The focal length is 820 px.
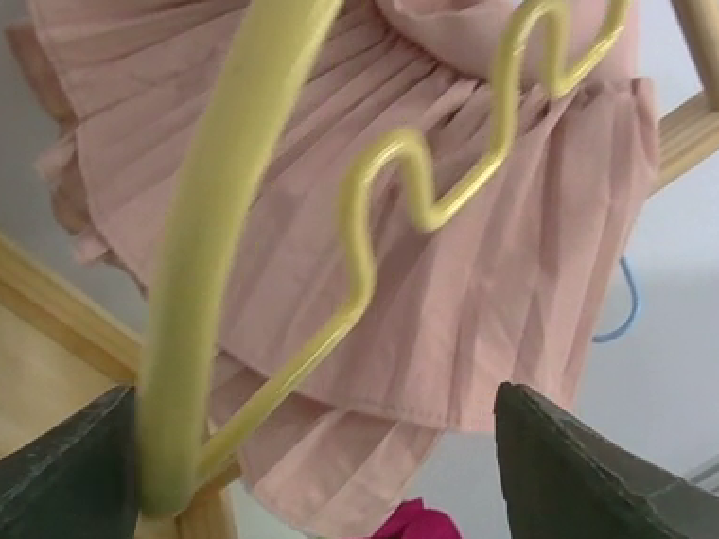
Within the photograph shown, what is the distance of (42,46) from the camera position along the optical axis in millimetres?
452

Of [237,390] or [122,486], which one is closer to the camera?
[122,486]

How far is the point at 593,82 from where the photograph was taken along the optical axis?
40.5cm

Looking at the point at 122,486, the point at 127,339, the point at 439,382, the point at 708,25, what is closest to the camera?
the point at 122,486

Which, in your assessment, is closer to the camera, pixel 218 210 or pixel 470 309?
pixel 218 210

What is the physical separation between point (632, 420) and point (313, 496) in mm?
620

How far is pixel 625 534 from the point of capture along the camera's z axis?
0.278ft

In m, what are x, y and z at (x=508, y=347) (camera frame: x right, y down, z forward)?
(0.067, 0.035, 0.373)

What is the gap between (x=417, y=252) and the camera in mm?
387

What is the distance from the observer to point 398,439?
1.319ft

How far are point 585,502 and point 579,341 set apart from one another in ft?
0.988

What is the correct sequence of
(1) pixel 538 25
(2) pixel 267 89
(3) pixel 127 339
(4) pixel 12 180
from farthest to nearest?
(3) pixel 127 339 → (4) pixel 12 180 → (1) pixel 538 25 → (2) pixel 267 89

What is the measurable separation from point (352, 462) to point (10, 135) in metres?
0.432

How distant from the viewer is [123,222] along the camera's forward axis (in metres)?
0.417

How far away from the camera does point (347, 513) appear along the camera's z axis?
41.0cm

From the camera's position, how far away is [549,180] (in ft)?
1.292

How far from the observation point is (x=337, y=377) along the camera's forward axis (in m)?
0.387

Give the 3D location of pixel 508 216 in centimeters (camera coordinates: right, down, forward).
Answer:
(6.8, -2.4, 38.2)

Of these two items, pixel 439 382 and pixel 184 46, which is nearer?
pixel 439 382

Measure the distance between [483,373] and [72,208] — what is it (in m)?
0.256

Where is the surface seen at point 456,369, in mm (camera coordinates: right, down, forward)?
(43, 45, 368)

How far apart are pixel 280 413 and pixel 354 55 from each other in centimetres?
19.1

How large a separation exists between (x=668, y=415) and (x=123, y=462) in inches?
35.29
